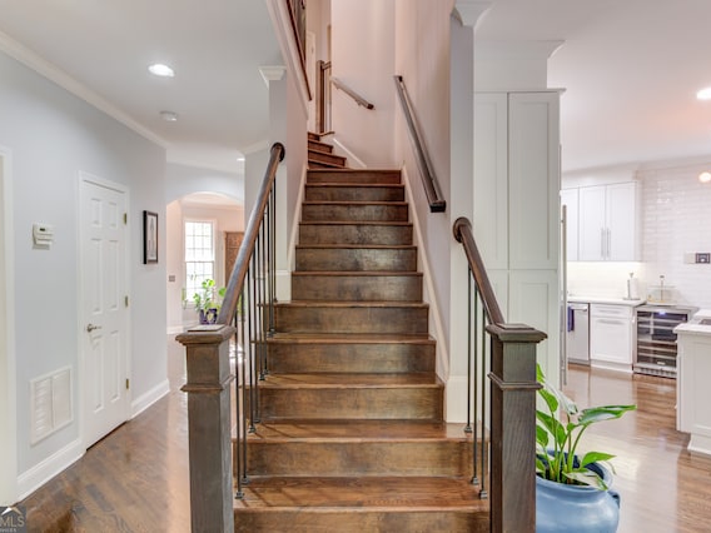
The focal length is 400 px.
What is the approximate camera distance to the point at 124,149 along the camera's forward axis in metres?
3.56

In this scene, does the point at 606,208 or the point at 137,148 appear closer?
the point at 137,148

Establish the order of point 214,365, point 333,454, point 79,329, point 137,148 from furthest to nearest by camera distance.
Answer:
point 137,148 → point 79,329 → point 333,454 → point 214,365

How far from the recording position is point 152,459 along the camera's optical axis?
113 inches

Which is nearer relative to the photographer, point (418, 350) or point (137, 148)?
point (418, 350)

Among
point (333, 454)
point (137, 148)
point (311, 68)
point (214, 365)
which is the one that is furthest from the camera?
point (311, 68)

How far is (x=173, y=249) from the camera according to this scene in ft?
26.4

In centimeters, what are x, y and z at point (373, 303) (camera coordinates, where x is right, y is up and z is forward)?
(12, -25, 272)

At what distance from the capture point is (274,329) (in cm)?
265

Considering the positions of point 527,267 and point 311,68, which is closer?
point 527,267

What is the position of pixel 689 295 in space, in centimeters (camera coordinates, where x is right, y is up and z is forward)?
(435, -38, 533)

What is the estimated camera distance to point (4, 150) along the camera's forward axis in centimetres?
227

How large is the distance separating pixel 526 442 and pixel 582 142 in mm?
4318

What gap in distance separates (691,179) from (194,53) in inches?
239

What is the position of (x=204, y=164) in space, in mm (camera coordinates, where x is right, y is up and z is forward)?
(-2071, 1399, 5454)

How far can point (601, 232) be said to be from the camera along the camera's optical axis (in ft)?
19.2

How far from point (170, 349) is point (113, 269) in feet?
11.0

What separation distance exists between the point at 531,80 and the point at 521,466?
2.25 m

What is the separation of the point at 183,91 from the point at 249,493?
9.07 ft

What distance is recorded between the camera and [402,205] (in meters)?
3.51

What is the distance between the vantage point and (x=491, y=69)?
2.57 meters

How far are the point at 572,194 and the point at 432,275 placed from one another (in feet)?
14.9

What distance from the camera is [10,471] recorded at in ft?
7.59
